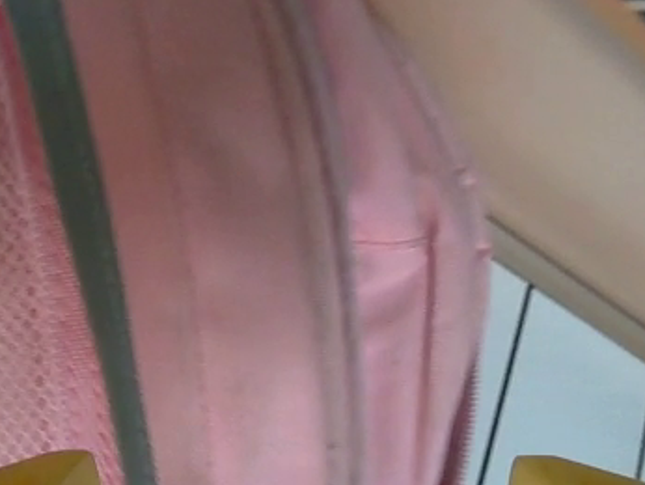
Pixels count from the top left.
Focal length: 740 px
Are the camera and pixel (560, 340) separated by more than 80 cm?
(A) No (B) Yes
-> A
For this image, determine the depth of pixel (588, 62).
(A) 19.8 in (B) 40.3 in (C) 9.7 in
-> C
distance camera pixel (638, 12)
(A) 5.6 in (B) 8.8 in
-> B
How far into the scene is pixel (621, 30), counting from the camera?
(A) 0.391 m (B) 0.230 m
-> B
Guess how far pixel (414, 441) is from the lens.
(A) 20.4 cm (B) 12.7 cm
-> A
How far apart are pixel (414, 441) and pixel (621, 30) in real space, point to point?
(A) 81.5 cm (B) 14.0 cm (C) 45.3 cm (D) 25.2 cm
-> B
